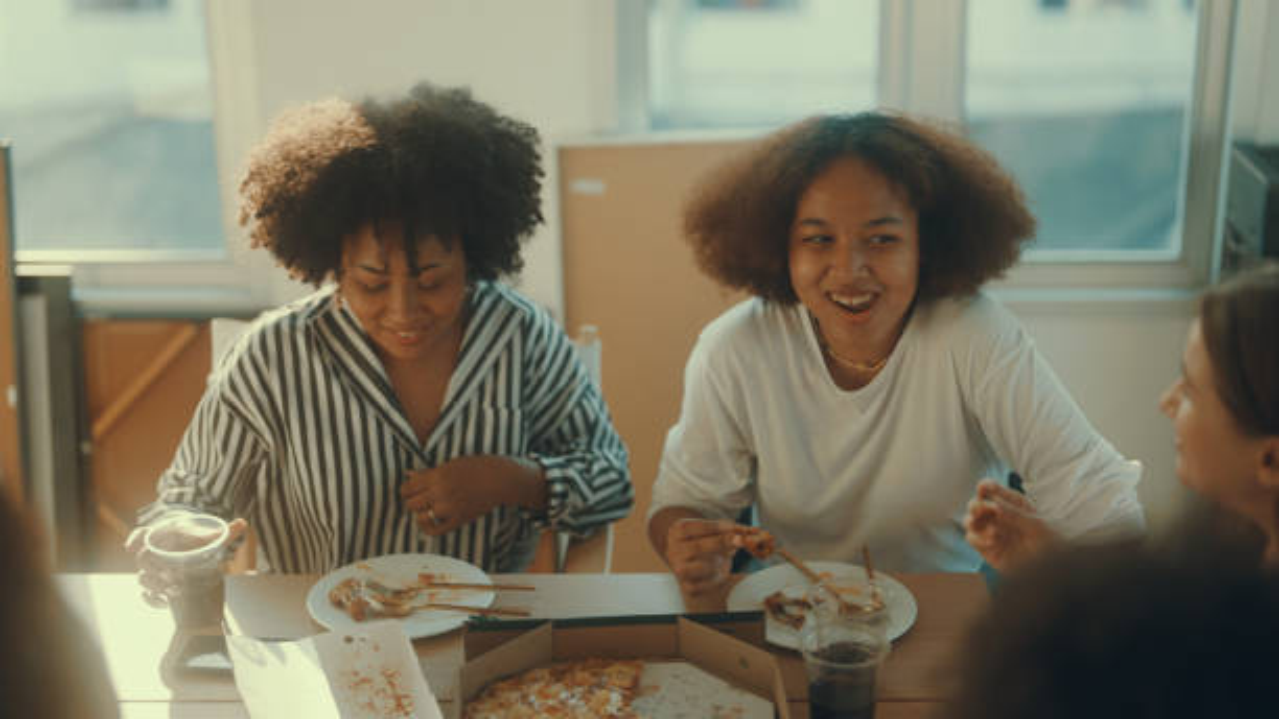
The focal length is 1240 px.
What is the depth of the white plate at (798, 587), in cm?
154.4
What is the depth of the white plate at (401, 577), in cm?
154.6
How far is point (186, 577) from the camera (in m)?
1.48
